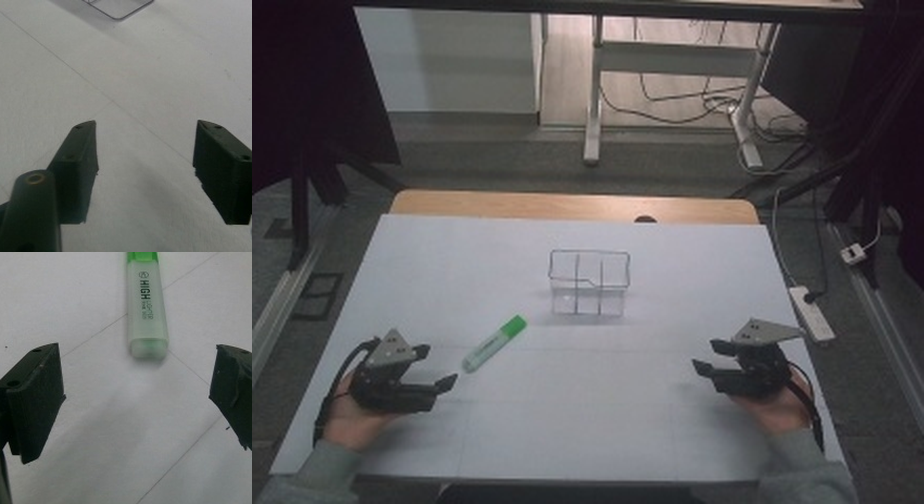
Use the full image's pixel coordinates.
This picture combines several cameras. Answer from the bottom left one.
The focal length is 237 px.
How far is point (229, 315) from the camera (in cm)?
17.1
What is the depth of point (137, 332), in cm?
14.7
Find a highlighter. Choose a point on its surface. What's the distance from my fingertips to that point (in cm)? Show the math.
Where the fingertips would meet: pixel (132, 372), depth ≈ 10.8 cm
Highlighter: pixel (147, 312), depth ≈ 15.4 cm
Forward = object depth - fingertip depth = 15.4 - 10.8 = 4.6 cm
Right of the fingertips ≈ 1.2 cm
Down from the fingertips ≈ -4.1 cm
Straight-line distance = √(forward² + right² + down²) = √(4.6² + 1.2² + (-4.1)²) = 6.3 cm
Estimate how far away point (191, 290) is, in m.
0.182
